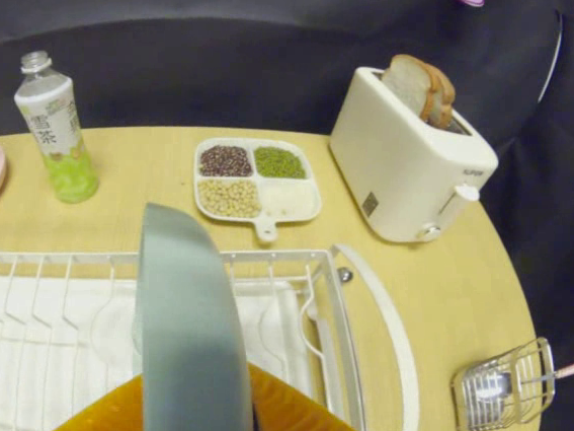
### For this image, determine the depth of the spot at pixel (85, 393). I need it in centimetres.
19.9 cm

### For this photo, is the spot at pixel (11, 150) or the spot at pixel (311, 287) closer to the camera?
the spot at pixel (311, 287)

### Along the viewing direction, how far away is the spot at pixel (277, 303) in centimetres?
32.1 cm

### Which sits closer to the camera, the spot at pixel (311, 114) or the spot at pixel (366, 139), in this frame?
the spot at pixel (366, 139)

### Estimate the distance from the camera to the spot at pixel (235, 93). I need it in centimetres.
54.5 cm

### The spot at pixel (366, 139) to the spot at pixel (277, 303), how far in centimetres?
27.0 cm

